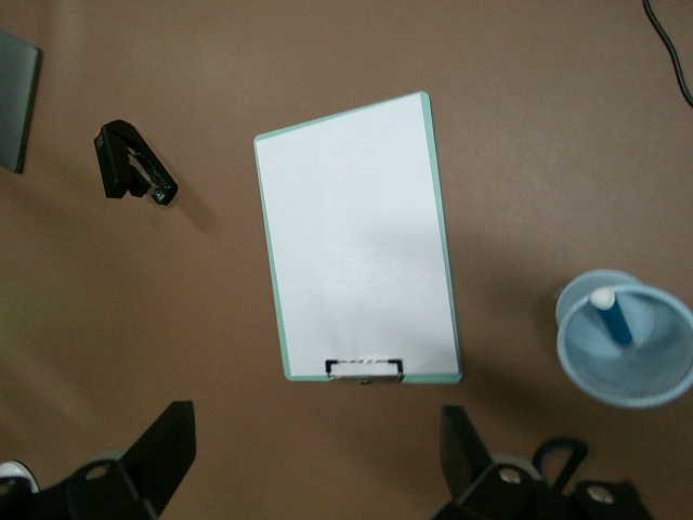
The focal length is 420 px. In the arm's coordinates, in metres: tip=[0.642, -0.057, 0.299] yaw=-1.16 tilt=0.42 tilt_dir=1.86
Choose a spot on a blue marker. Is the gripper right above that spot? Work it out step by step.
Blue marker: at (609, 316)
Going straight down, the gripper lands at: (453, 300)
Error right in the image ≈ 0.129 m
Error up in the image ≈ 0.008 m, ignoring height (the point only appears below the landing spot because of the viewpoint)
Image right, in the arm's axes = (cos(yaw), sin(yaw)) = (cos(-1.16), sin(-1.16)) = (0.399, -0.917)
Image up, in the arm's axes = (-sin(yaw), cos(yaw)) = (0.917, 0.399)
Move = error right * image right + error up * image up = 0.129 * (0.399, -0.917) + 0.008 * (0.917, 0.399) = (0.059, -0.115) m
Goal = tip + move = (0.642, -0.057) + (0.059, -0.115) = (0.701, -0.172) m
Distance to move = sqrt(0.059^2 + (-0.115)^2) = 0.129 m
Lined up (within 0.02 m)? 0.129 >= 0.02, so no
